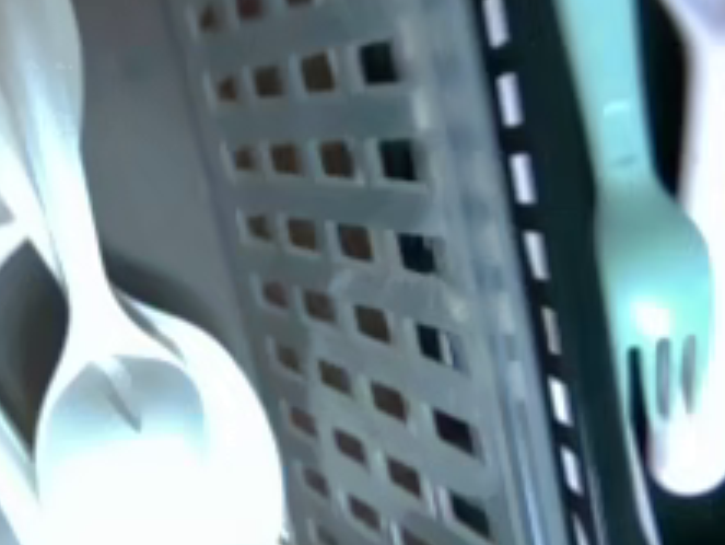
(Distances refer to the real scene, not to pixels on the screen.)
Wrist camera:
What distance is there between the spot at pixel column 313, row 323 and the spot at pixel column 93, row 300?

Best guess: 4.1 cm.

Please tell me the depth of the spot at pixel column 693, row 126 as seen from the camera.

Close to 25.3 cm.

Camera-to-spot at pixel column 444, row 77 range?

About 14.5 cm from the camera.

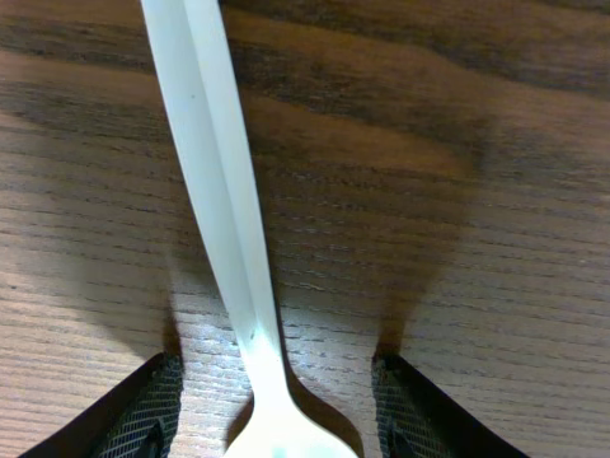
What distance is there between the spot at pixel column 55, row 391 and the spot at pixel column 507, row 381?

Best guess: 11.0 cm.

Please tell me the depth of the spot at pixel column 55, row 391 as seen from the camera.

Close to 9.9 cm.

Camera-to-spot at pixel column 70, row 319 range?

About 8.8 cm from the camera.

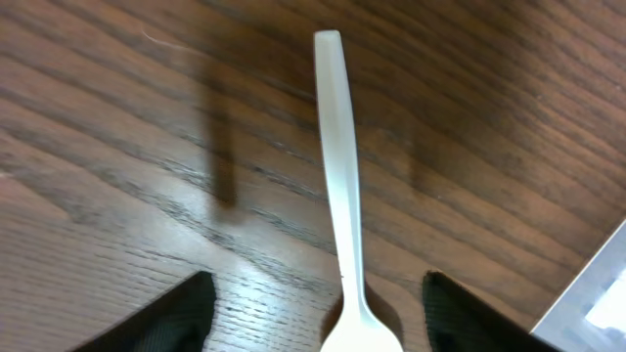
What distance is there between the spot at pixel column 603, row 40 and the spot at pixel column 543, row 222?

Best guess: 7.0 cm.

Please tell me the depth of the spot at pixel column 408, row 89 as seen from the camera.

Close to 10.9 cm.

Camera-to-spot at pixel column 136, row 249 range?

About 11.6 cm from the camera.

